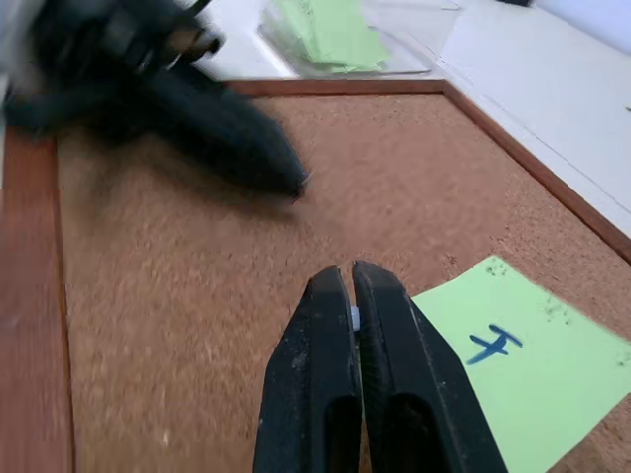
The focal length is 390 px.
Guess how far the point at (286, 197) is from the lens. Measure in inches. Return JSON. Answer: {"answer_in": 6.3}
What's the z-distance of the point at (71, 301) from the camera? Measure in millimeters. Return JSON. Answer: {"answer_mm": 119}
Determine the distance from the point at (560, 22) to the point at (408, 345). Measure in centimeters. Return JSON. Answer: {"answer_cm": 71.5}
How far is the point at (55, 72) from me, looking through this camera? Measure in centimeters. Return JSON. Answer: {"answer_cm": 13.3}
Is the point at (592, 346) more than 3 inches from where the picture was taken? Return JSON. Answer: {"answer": true}
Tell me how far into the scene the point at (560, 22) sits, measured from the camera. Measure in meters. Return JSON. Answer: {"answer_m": 0.578}
